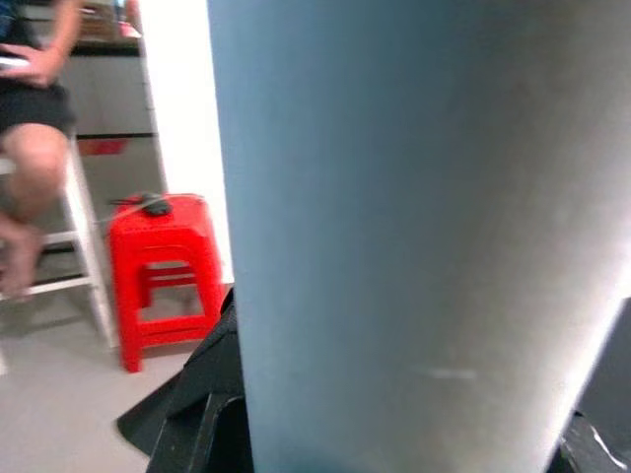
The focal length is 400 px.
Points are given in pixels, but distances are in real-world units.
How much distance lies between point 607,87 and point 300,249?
1.49 inches

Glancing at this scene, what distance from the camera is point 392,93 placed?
0.139ft

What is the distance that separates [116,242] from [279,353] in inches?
42.42

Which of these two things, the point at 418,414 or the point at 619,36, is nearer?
the point at 619,36

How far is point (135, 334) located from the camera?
3.598ft

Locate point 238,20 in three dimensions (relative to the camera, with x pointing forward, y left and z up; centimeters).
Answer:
(5.0, 1.0, 2.7)

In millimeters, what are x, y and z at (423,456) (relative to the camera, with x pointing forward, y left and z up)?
(61, -17, -36)

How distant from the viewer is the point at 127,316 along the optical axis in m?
1.08

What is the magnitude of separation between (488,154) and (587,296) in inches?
0.94

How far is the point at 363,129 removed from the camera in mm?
45

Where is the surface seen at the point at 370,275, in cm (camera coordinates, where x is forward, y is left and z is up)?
(5.1, -0.7, -0.6)

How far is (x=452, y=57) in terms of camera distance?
0.132 ft

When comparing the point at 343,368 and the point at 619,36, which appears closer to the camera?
the point at 619,36

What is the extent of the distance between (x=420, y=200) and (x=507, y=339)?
2.3 centimetres

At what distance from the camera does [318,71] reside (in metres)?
0.04

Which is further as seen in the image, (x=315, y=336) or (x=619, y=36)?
(x=315, y=336)

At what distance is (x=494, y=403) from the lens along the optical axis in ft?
0.18

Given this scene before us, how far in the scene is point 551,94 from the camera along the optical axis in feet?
0.14

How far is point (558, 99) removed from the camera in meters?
0.04

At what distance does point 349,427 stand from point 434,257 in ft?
0.10
